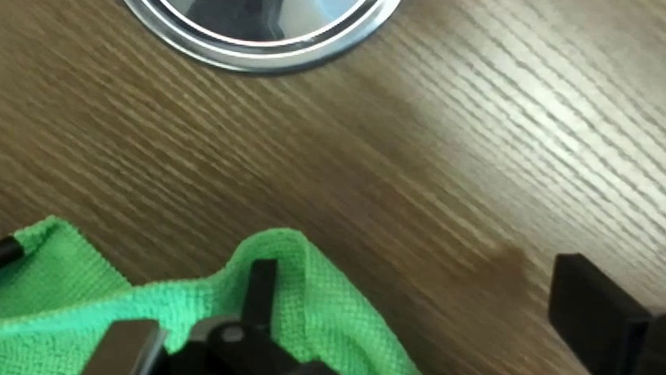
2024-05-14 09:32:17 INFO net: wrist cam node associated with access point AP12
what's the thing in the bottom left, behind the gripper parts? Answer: a green cloth
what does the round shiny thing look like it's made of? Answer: polished metal, probably steel
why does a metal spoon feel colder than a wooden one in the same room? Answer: Metal conducts heat away from your hand faster than wood does.
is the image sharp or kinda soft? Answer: It's a bit soft and blurry overall, with glare on the right side.
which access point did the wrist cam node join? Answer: AP12
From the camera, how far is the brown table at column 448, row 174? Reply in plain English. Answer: Looking through the camera, the brown table at column 448, row 174 is about 19.5 centimeters away.
